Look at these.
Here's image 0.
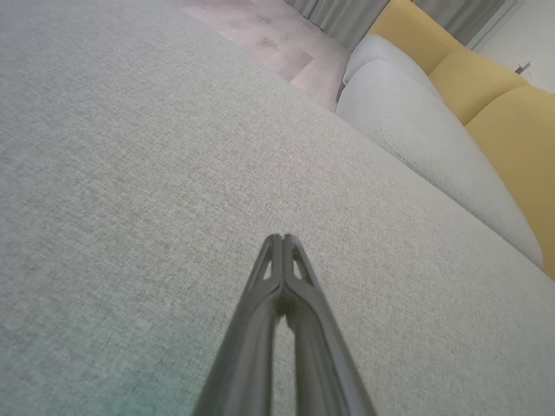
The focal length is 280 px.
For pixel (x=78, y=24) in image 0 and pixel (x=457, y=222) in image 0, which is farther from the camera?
pixel (x=457, y=222) in image 0
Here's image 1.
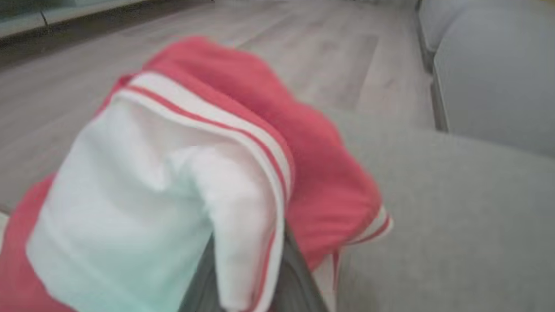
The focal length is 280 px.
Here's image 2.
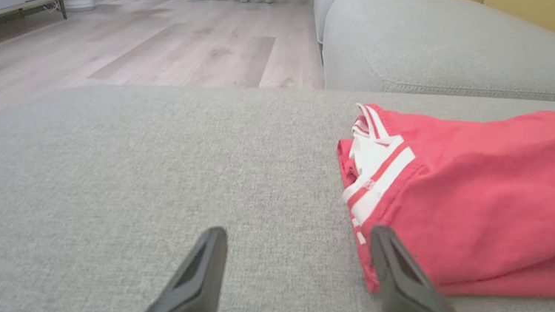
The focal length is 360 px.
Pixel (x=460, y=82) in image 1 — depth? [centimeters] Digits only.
84.2
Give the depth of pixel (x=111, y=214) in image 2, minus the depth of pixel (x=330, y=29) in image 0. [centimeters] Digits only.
-293.3
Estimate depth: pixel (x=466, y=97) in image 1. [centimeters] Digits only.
75.2
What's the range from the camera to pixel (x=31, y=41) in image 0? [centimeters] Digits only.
18.0
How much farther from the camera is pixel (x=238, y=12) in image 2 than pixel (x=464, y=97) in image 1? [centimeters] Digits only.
223.5
